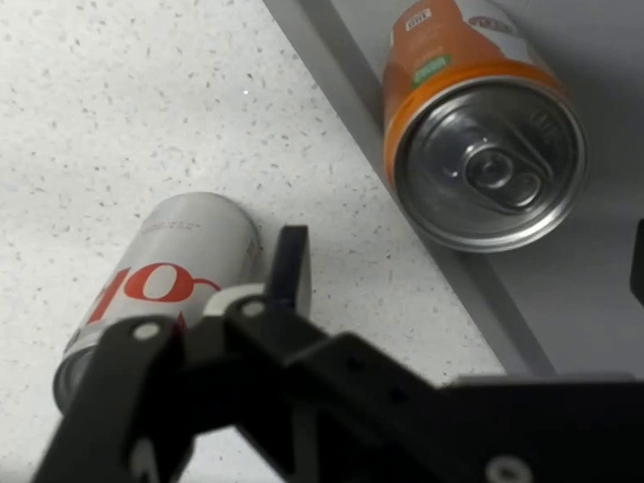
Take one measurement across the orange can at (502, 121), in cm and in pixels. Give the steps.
Physical size ≈ 5.2 cm
Edges: (384, 123), (577, 121)
Size in pixels = √((577 − 384)² + (123 − 121)²) = 193 px
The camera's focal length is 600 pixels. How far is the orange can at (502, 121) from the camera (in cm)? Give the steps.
Distance = focal length × physical size ÷ size in pixels = 600 × 5.2 ÷ 193 = 16.2 cm
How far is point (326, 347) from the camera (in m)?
0.10
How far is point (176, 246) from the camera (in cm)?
24.6
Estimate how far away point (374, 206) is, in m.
0.29
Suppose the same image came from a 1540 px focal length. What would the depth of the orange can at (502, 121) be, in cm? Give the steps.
Distance = focal length × physical size ÷ size in pixels = 1540 × 5.2 ÷ 193 = 41.5 cm
